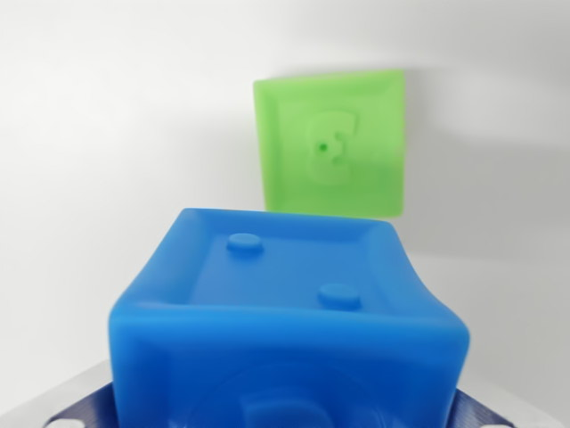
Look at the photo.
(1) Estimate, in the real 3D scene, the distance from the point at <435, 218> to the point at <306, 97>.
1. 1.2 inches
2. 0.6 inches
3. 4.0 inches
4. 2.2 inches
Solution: 3
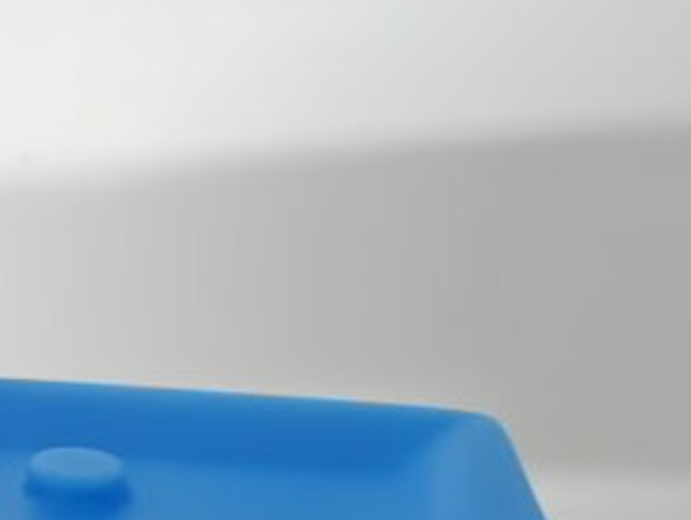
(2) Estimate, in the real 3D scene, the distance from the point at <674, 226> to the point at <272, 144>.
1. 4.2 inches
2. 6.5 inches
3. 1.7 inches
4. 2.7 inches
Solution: 4
